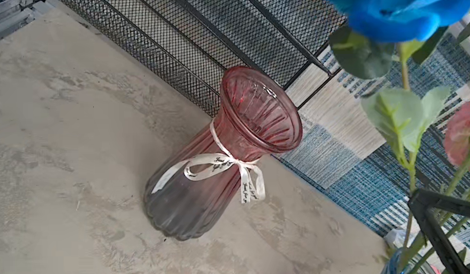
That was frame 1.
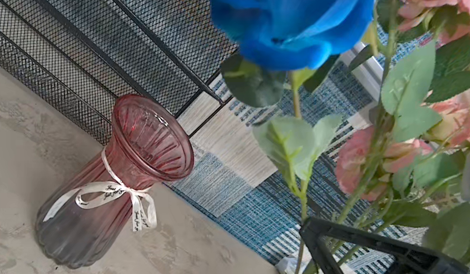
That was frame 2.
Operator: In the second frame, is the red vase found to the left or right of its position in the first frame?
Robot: left
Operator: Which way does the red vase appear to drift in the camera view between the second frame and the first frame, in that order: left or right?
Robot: right
